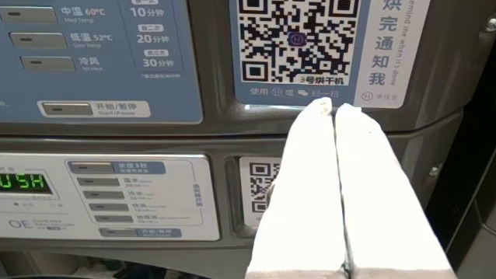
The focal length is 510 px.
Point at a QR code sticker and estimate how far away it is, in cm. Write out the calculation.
Location: (298, 22)
Opposite edges: (238, 34), (355, 38)
Size in pixels = √((355 − 238)² + (38 − 34)²) = 117 px
Physical size ≈ 6.0 cm
Distance = focal length × physical size / size in pixels = 510 × 6.0 / 117 = 26.2 cm
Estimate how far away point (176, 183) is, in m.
0.35
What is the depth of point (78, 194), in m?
0.36
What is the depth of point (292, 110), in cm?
30.2
